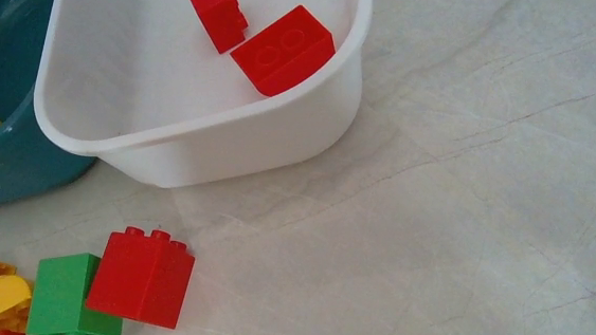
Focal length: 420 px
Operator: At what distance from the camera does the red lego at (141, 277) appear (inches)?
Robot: 7.4 inches
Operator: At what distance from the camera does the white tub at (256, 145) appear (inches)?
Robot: 7.4 inches
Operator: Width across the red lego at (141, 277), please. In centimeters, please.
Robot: 4.3 centimeters
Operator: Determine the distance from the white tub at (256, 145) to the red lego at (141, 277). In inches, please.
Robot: 3.1 inches
